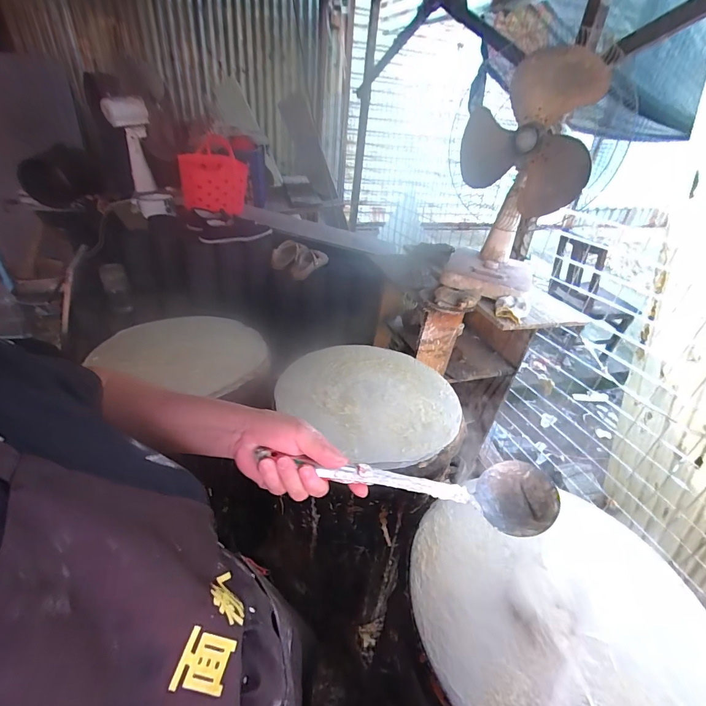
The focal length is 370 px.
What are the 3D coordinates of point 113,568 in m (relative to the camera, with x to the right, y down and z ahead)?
(-0.138, 0.124, 0.211)

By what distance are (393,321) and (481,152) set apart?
2.029 feet

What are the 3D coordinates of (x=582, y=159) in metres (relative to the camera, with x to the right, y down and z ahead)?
(0.509, -0.429, 0.816)

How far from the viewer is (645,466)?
1.231 meters

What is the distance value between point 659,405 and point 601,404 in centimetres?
15.2

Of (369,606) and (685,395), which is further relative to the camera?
(685,395)

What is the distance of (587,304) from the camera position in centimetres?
122.5

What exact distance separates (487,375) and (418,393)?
513 millimetres

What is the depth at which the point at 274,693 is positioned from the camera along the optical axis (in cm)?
29.8

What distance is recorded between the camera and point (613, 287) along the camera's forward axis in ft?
3.800

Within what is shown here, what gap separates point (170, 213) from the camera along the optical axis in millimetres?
1502

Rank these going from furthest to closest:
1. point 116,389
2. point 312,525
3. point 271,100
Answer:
point 271,100 → point 312,525 → point 116,389

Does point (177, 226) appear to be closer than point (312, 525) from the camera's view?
No

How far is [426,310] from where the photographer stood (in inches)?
37.95

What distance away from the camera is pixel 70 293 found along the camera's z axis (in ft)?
4.312

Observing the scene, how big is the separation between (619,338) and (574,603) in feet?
3.168

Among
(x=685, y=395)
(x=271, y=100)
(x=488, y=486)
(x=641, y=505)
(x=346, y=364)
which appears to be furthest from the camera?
(x=271, y=100)

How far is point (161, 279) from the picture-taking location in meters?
1.326

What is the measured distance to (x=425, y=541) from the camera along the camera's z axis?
0.513 meters

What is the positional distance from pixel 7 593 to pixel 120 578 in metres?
0.054

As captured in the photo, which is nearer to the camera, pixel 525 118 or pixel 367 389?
pixel 367 389

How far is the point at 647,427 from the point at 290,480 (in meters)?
1.297

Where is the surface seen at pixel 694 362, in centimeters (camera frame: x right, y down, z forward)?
(94.8, 2.6, 102.0)
